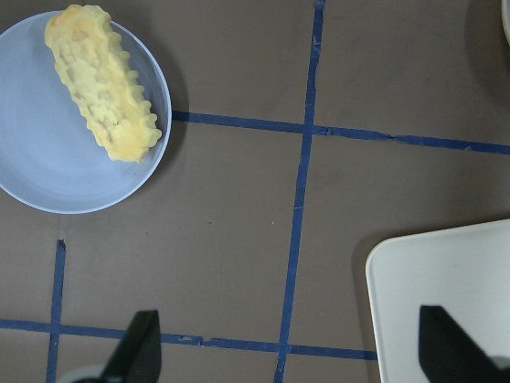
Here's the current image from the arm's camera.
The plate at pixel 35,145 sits 37.3 centimetres from the gripper's fingertips.
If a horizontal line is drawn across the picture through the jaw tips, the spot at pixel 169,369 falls below it.
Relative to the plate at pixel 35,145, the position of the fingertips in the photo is lower.
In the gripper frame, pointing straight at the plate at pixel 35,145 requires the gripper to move up.
